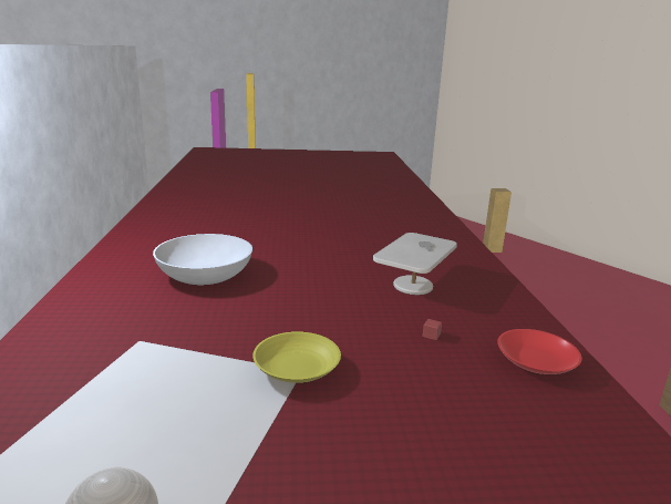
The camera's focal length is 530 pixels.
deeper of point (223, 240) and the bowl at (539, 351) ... point (223, 240)
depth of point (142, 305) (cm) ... 83.6
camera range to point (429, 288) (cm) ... 91.5
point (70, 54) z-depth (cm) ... 141.0
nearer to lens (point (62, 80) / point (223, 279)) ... point (223, 279)
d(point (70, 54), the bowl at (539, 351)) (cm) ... 137.7
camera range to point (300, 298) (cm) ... 87.9
